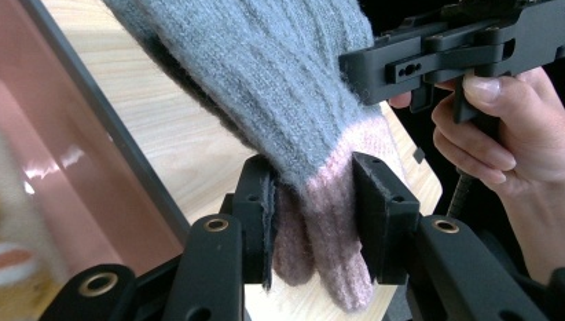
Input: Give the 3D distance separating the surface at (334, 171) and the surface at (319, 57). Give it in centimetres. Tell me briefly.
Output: That's roughly 6.1 cm.
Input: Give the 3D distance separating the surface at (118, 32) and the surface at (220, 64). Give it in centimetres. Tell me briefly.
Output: That's roughly 25.5 cm.
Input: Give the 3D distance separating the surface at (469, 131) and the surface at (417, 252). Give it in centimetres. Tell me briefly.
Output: That's roughly 15.8 cm.
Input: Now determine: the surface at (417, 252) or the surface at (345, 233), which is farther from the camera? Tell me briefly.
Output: I think the surface at (345, 233).
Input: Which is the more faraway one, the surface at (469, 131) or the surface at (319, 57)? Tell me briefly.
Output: That's the surface at (469, 131).
